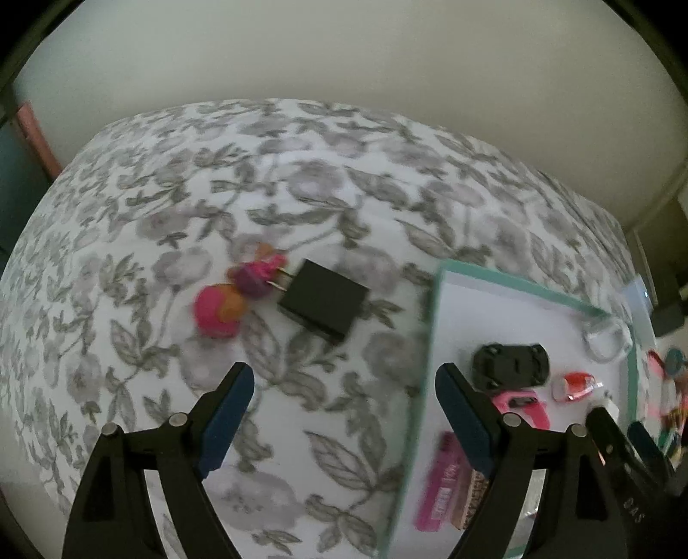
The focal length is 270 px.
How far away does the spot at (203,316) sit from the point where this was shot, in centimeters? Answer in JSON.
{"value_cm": 16.1}
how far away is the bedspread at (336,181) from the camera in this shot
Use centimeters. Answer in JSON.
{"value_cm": 24.3}
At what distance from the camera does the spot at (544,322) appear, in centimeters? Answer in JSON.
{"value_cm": 19.6}
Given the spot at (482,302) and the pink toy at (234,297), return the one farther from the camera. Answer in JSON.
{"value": "spot at (482,302)"}
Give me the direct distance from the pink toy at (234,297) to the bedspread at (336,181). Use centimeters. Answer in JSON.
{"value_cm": 15.2}
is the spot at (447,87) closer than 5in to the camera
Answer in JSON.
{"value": false}
